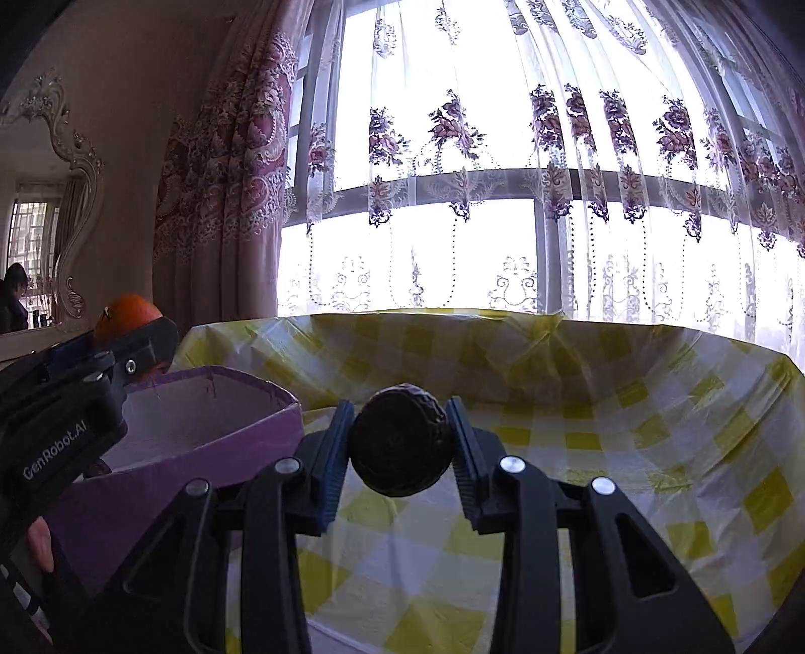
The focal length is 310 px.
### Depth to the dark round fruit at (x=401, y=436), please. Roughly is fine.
About 0.10 m.

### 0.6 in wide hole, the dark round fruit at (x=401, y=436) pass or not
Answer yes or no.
No.

